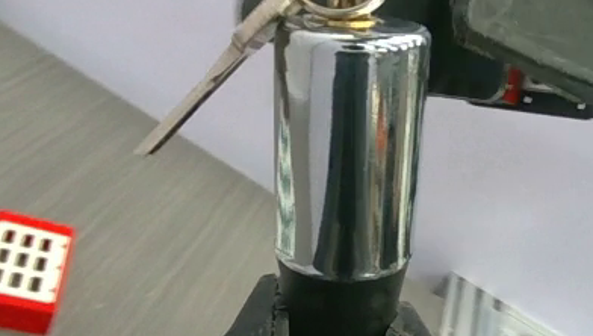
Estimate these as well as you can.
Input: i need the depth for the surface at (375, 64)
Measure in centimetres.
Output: 9.9 centimetres
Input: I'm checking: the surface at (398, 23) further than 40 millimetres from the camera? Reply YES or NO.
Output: YES
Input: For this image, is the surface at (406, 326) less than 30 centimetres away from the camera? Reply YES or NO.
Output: YES
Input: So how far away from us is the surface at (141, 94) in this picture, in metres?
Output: 0.854 metres
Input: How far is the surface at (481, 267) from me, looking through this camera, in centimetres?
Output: 84.2 centimetres
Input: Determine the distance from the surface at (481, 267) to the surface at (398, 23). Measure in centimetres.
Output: 78.5 centimetres
